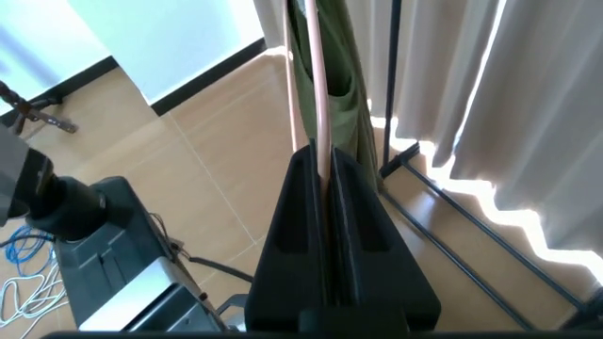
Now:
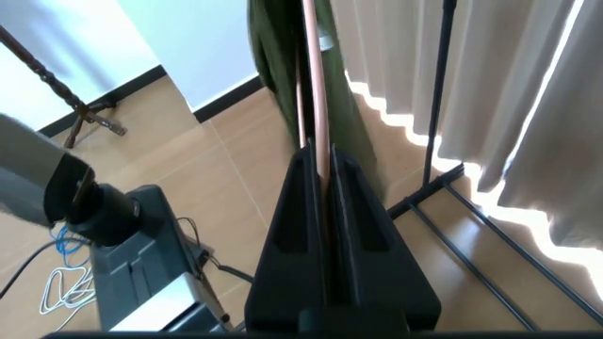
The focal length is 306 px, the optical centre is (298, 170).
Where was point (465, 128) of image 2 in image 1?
[418, 108]
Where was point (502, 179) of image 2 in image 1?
[453, 154]
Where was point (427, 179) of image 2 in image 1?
[386, 158]
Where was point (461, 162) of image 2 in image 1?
[416, 141]
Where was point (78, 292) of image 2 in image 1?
[38, 301]
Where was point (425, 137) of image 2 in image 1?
[382, 119]
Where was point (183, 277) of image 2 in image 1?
[157, 261]
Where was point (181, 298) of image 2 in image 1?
[157, 281]
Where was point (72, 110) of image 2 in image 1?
[11, 108]
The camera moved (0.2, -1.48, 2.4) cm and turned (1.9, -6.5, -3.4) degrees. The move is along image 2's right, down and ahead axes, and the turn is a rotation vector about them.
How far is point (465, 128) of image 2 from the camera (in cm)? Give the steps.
In image 1: (418, 108)
Lens distortion: small
With the camera's turn undone = (418, 108) rotated by (-1.9, 6.5, 3.4) degrees = (463, 124)
Disparity in y = 124 - 128 = -4 px, too small to triangulate
Estimated depth ~ 92.4 cm
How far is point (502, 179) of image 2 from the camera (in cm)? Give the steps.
In image 1: (453, 154)
Lens distortion: small
With the camera's turn undone = (453, 154) rotated by (-1.9, 6.5, 3.4) degrees = (500, 174)
Disparity in y = 174 - 179 = -5 px, too small to triangulate
Estimated depth ~ 95.6 cm
